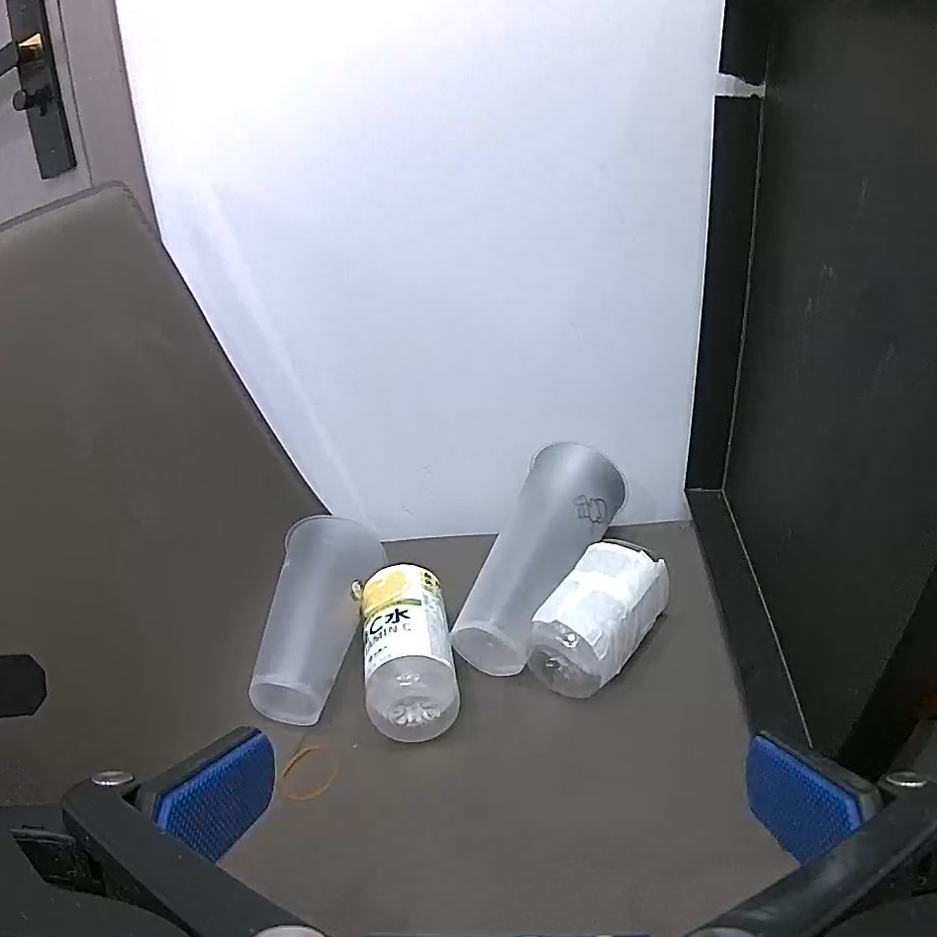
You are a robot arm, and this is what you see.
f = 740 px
### Sweeping the yellow-labelled vitamin bottle seen at (405, 651) farther from the white-labelled bottle seen at (600, 621): fingers go on which side of the yellow-labelled vitamin bottle seen at (405, 651), right or left, in the camera view?
right

### If the white-labelled bottle seen at (600, 621) had been mistakenly moved to exactly where the yellow-labelled vitamin bottle seen at (405, 651) is, which way would it need to go back in the image, right or left?
right

